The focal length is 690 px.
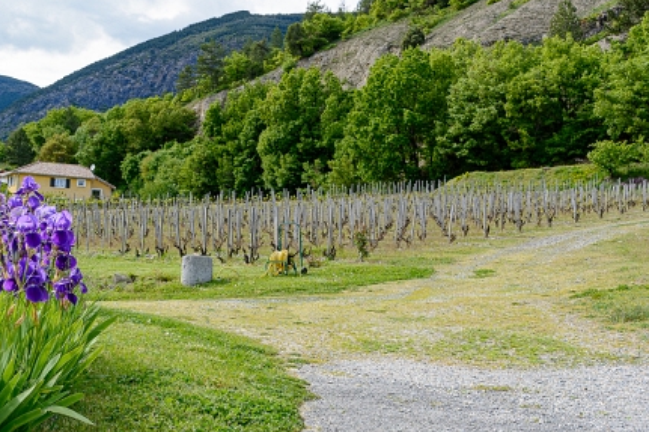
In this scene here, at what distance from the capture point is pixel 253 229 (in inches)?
877

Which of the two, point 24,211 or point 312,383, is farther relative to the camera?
point 312,383

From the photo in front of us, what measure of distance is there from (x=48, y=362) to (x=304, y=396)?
2.62 meters

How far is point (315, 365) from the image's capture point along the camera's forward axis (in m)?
7.70

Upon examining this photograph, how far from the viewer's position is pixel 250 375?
625 centimetres

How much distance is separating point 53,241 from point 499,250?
2047 centimetres

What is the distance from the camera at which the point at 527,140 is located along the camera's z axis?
5683cm

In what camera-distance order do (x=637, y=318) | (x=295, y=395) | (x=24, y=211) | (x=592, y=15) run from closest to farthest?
(x=24, y=211)
(x=295, y=395)
(x=637, y=318)
(x=592, y=15)

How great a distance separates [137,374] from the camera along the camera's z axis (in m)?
5.45

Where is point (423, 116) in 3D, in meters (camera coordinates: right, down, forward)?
(8.30, -8.28, 59.05)

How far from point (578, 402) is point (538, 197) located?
94.7 ft

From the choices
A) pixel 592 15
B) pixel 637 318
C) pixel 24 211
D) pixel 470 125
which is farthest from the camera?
pixel 592 15

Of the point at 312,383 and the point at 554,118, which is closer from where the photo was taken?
the point at 312,383

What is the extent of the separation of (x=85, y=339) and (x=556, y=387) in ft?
14.9

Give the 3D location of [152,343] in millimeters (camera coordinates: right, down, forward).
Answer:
(-1786, 1332, 7011)

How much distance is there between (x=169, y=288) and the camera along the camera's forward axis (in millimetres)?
16391

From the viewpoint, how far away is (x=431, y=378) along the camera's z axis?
7120 millimetres

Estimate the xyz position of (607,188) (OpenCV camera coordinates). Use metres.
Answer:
(16.07, -1.48, 40.09)

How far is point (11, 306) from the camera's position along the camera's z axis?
3.96 m

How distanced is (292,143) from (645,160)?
33.7 m

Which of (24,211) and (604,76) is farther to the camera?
(604,76)

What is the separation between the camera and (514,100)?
57.5 m

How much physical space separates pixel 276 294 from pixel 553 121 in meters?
47.9
